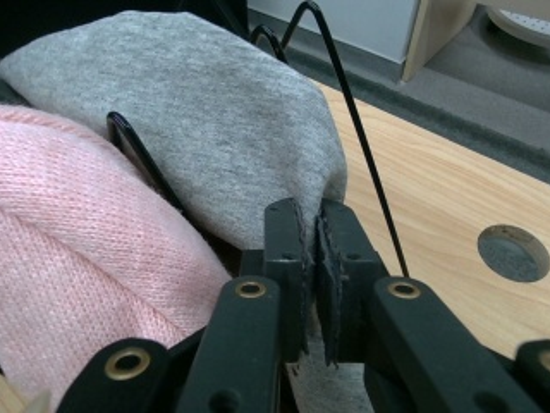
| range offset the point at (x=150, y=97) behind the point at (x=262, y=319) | 6 cm |
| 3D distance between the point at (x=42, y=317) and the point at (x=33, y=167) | 3 cm |
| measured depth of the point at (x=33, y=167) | 8 cm |
